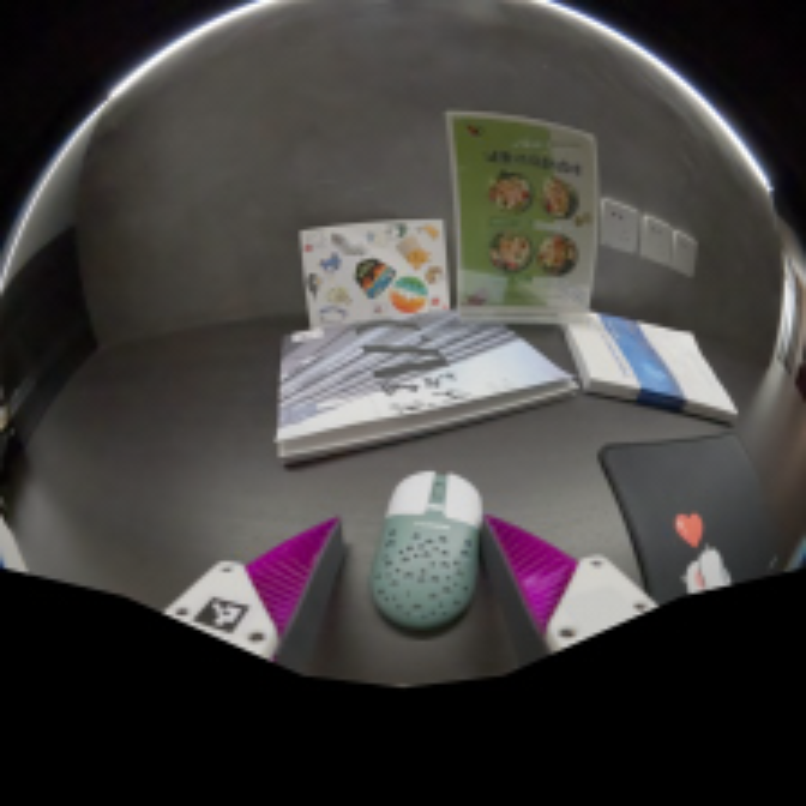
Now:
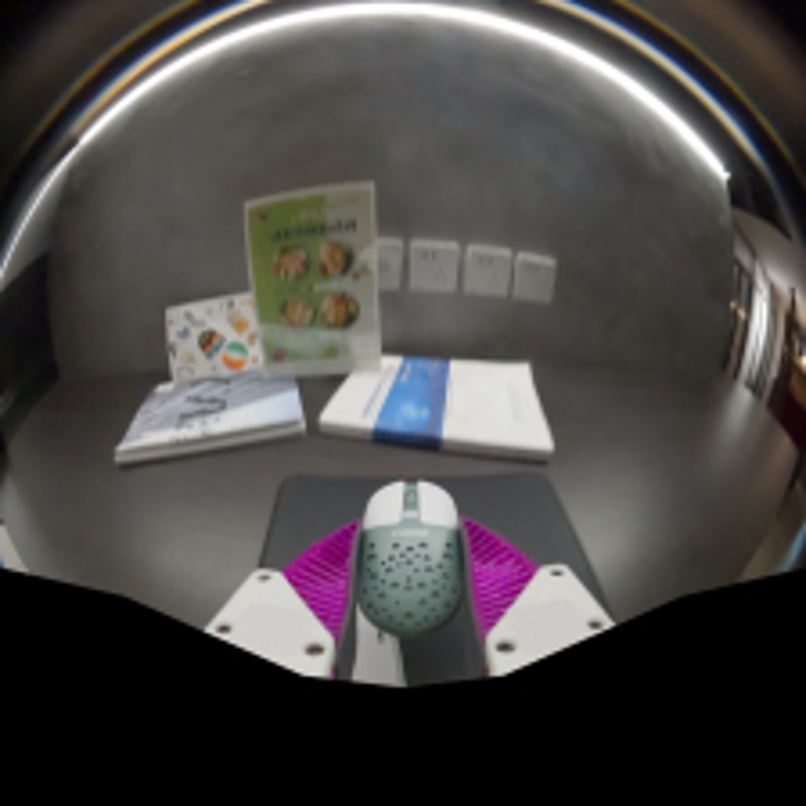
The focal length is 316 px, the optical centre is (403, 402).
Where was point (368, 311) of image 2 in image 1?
[586, 260]
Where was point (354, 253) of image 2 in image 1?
[578, 198]
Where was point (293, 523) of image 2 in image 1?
[639, 501]
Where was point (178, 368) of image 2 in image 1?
[320, 310]
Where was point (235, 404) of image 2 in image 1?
[458, 357]
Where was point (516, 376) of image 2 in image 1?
[687, 343]
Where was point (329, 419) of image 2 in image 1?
[596, 376]
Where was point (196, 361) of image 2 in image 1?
[350, 300]
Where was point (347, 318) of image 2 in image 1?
[565, 265]
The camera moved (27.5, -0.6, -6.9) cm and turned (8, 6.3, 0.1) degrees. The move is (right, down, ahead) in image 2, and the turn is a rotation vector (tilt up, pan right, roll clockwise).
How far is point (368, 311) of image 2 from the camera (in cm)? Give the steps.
In image 1: (586, 260)
Lens distortion: too large to triangulate
Depth ≈ 48.5 cm
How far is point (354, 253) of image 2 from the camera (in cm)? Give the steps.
In image 1: (578, 198)
Lens distortion: too large to triangulate
Depth ≈ 43.8 cm
